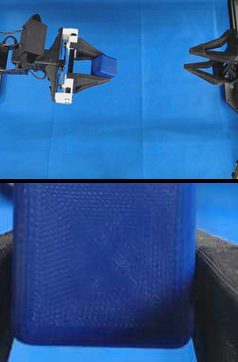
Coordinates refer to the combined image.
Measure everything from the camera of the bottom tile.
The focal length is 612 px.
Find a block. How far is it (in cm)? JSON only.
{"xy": [104, 250], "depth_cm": 12.7}
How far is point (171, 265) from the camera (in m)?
0.13
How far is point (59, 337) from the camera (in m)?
0.13
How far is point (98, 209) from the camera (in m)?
0.13
